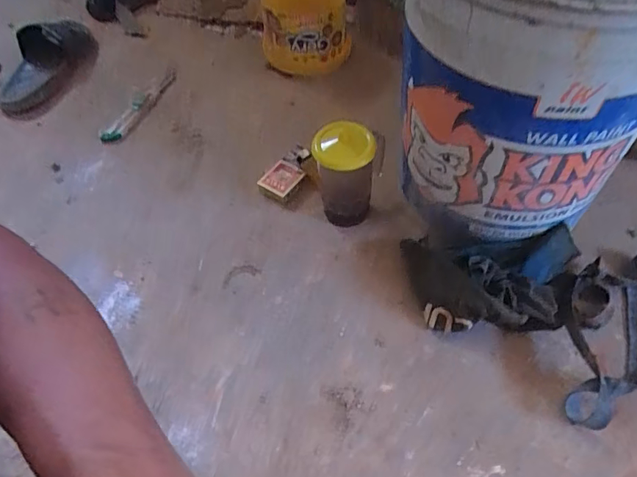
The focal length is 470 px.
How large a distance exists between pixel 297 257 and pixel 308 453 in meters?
0.249

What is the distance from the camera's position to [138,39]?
1031 millimetres

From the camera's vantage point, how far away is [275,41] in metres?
0.919

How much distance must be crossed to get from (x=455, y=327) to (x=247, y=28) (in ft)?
2.641

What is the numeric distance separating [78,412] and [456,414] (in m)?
0.390

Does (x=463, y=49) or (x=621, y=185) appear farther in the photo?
(x=621, y=185)

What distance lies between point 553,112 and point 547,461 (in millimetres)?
349

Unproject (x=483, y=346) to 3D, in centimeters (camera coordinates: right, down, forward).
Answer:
(19.5, 12.7, 54.4)

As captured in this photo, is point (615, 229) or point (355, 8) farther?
point (355, 8)

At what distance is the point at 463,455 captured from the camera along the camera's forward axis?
0.477m

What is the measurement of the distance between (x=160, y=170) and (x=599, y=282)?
650 millimetres

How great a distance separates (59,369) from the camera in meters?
0.251

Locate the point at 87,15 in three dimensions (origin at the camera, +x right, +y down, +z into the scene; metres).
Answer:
(-0.532, -0.518, 1.126)

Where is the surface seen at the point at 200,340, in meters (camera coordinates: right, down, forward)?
(-0.139, 0.122, 0.570)

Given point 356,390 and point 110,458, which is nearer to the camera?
point 110,458

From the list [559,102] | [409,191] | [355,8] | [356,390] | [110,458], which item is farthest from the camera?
[355,8]

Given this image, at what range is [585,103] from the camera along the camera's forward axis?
399mm

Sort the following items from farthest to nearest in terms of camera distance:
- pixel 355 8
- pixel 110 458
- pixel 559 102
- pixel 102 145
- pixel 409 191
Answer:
pixel 355 8 → pixel 102 145 → pixel 409 191 → pixel 559 102 → pixel 110 458

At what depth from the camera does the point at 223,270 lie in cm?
63.3

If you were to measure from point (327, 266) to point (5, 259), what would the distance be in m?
0.395

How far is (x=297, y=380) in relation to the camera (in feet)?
1.766

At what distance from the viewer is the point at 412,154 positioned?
23.35 inches

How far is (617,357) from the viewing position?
523mm
